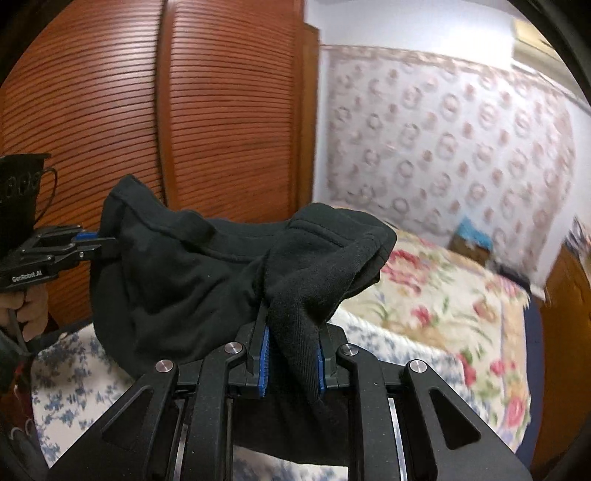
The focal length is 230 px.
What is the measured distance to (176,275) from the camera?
14.3 cm

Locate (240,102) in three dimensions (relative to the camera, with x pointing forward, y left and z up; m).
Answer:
(0.800, 0.204, 0.597)

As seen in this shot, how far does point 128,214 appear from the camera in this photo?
174 millimetres

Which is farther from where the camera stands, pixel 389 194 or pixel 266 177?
pixel 389 194

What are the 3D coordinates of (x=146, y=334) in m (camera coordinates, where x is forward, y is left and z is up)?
(0.130, 0.101, -0.063)

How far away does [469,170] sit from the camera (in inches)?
48.68

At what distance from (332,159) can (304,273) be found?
2.12m

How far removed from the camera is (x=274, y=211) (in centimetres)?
120.8

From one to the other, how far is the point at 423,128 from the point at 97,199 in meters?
2.01

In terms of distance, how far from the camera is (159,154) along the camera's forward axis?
0.69 m

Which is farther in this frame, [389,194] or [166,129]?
[389,194]

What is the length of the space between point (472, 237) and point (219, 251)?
1794 millimetres

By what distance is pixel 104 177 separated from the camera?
1.831 ft

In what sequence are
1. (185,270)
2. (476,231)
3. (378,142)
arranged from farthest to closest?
(378,142)
(476,231)
(185,270)

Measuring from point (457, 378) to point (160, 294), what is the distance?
2.279 feet

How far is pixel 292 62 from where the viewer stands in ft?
2.88

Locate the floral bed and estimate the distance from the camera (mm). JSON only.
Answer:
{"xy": [443, 307], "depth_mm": 705}

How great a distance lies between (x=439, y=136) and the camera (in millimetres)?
1298
